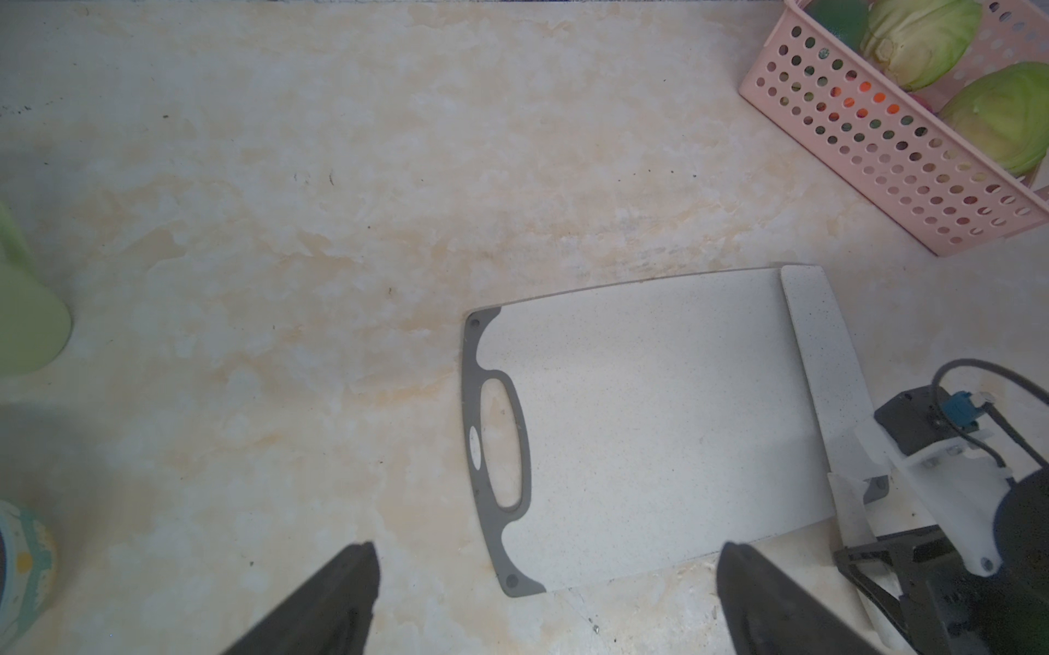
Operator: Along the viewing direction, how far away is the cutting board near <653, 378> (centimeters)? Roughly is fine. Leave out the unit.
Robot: 29
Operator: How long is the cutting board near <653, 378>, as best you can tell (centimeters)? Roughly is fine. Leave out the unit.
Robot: 29
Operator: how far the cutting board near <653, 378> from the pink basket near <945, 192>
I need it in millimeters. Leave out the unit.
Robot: 313
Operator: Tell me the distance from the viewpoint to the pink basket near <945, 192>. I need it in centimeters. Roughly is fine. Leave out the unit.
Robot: 33
